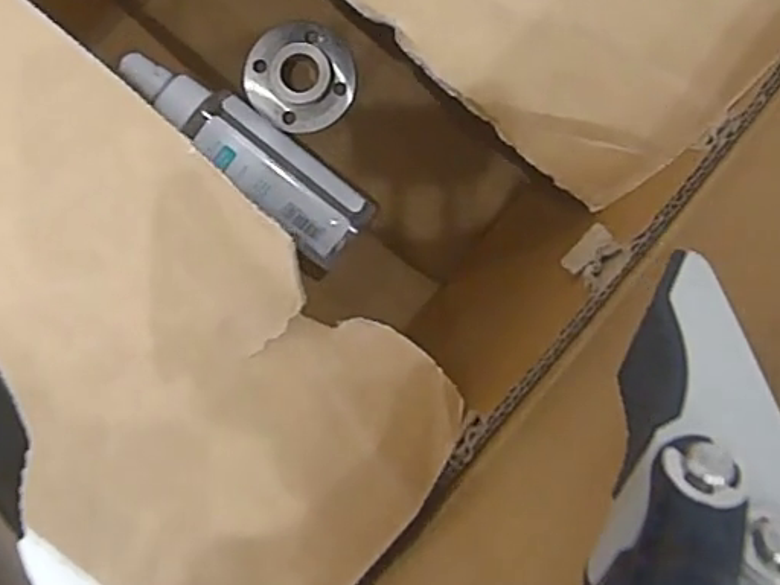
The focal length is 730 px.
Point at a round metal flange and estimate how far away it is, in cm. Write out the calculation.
Pixel: (302, 79)
Opposite edges: (256, 43), (346, 108)
Apparent size = √((346 - 256)² + (108 - 43)²) = 111 px
Real size ≈ 5.7 cm
Distance = focal length × real size / apparent size = 730 × 5.7 / 111 = 37.5 cm
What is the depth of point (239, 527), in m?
0.211
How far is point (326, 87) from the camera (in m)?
0.359
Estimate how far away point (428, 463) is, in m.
0.215
